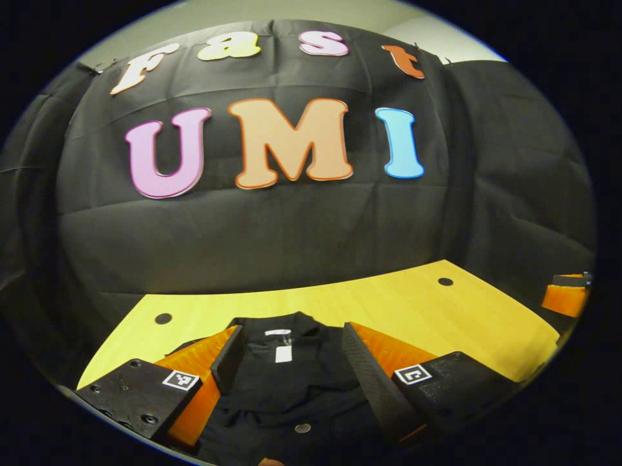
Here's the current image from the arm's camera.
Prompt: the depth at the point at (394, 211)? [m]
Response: 0.63

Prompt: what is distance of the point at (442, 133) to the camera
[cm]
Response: 59

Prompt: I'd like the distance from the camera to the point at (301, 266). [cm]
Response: 63

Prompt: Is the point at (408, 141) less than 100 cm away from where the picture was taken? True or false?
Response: true

